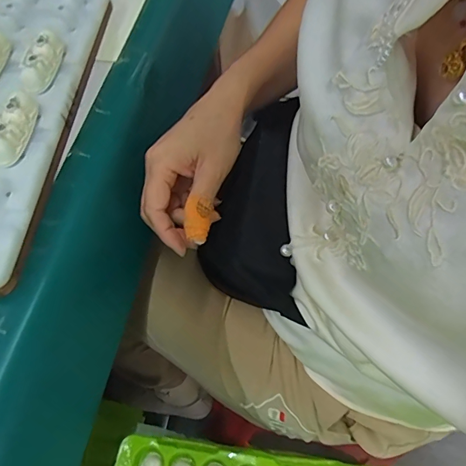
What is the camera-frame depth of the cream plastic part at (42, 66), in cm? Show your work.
Edge pixels: (54, 32), (29, 91)
True size across the line of sight ≈ 5.1 cm
Apparent size = √((54 - 29)² + (91 - 32)²) = 64 px
Focal length ≈ 420 px
Distance from the camera = focal length · true size / apparent size = 420 · 5.1 / 64 = 33.5 cm
